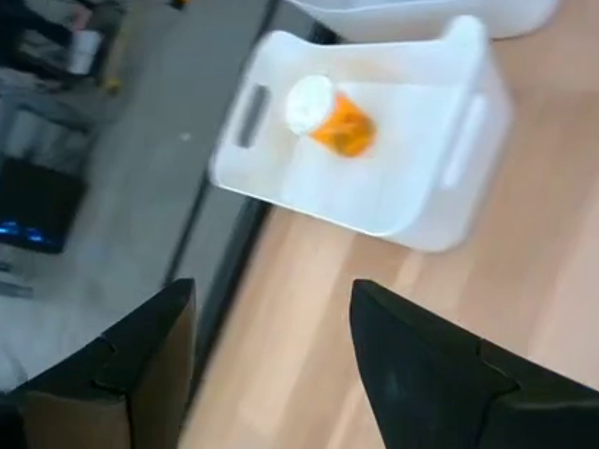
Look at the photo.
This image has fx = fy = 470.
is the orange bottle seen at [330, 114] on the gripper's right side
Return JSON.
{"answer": true}
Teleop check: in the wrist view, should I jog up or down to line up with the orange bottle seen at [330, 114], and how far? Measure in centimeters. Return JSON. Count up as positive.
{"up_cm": 1.5}
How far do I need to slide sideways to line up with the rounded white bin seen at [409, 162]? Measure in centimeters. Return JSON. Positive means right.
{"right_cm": 12.6}
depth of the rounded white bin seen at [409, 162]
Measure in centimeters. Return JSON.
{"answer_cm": 36.0}
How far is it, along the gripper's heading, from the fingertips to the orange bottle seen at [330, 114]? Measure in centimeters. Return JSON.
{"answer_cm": 25.4}
